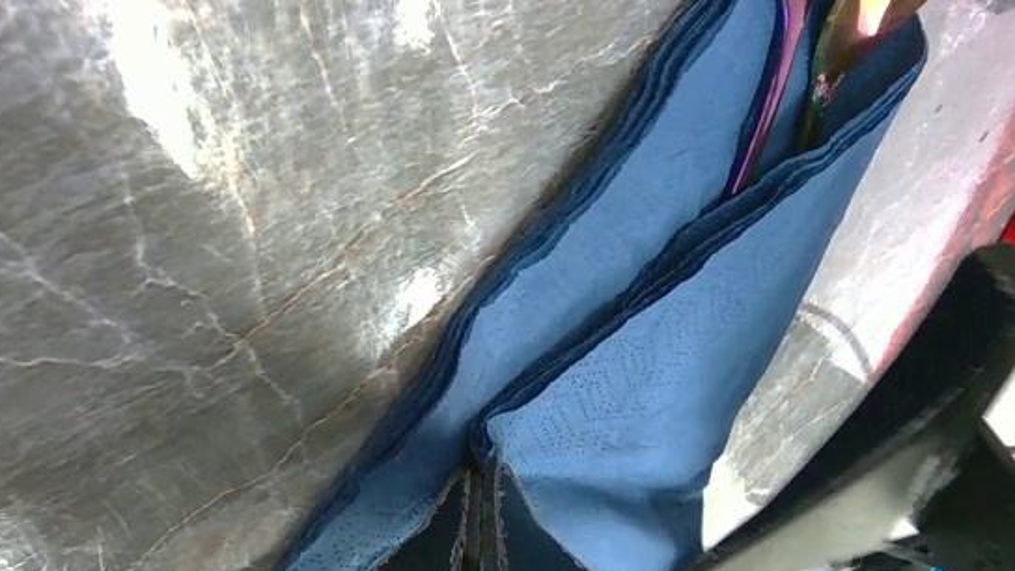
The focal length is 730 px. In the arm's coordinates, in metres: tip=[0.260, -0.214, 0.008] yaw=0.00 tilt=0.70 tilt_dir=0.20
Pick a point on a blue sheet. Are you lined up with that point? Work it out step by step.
Blue sheet: at (597, 364)
Going straight down, the gripper lands at: (468, 469)
Offset right in the picture ≈ 0.026 m
Offset up in the picture ≈ 0.021 m
Picture right, in the arm's axes = (cos(yaw), sin(yaw)) = (cos(0.00), sin(0.00)) = (1.000, 0.000)
Picture up, in the arm's axes = (-sin(yaw), cos(yaw)) = (0.000, 1.000)
Move = offset right × picture right + offset up × picture up = 0.026 × (1.000, 0.000) + 0.021 × (0.000, 1.000) = (0.026, 0.021) m
New position = tip + move = (0.260, -0.214) + (0.026, 0.021) = (0.286, -0.193) m
Distance to move = √(0.026² + 0.021²) = 0.033 m
Lined up (within 0.02 m)? 0.033 ≥ 0.02, so no
